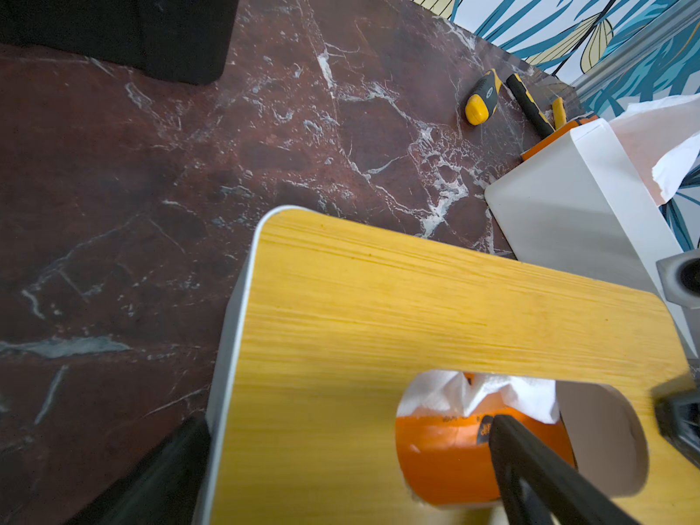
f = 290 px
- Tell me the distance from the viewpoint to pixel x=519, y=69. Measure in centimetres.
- Around 51.6 cm
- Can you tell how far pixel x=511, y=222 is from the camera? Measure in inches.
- Around 12.5 in
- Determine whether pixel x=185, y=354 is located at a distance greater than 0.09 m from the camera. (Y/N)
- Y
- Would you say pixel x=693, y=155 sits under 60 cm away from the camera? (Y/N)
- Y
